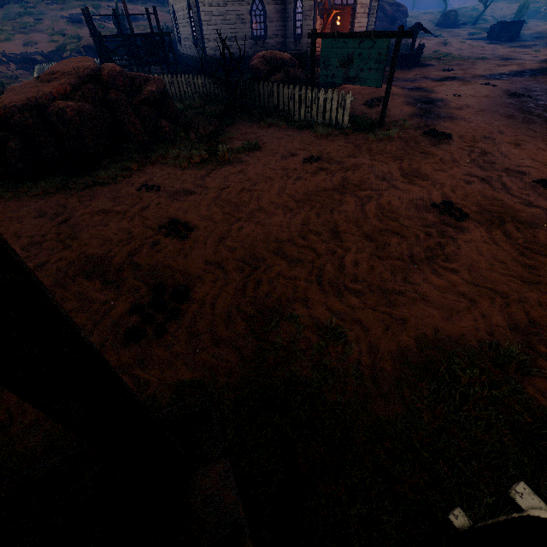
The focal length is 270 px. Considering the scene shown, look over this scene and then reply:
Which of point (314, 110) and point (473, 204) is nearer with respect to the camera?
point (473, 204)

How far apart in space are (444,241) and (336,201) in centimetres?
200

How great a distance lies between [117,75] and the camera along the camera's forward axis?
23.2ft

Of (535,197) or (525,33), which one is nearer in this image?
(535,197)

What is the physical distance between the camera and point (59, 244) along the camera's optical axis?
175 inches

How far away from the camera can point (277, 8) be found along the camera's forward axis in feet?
60.6

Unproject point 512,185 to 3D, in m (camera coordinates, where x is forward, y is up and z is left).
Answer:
(5.44, 1.76, -4.75)

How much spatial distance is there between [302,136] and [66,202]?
20.9 feet

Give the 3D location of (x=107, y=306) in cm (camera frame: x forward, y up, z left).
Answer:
(345, -41, 210)

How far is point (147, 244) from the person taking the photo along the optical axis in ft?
14.3

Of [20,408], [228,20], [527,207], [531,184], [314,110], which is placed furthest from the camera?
[228,20]

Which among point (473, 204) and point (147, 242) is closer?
point (147, 242)

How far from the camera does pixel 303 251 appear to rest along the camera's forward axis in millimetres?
4133

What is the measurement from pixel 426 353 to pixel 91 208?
6.11m

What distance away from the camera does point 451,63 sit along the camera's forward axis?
64.3 feet

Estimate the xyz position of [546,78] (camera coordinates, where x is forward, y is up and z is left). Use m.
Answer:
(13.99, 9.99, -13.97)

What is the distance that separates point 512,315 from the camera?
3.09m

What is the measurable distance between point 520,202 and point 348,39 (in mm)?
6974

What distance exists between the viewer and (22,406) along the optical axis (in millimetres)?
2543

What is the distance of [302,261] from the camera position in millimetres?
3969

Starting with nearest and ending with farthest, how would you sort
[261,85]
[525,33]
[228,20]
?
1. [261,85]
2. [228,20]
3. [525,33]

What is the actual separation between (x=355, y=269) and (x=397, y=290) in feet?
1.95

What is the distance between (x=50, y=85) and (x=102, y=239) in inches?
184
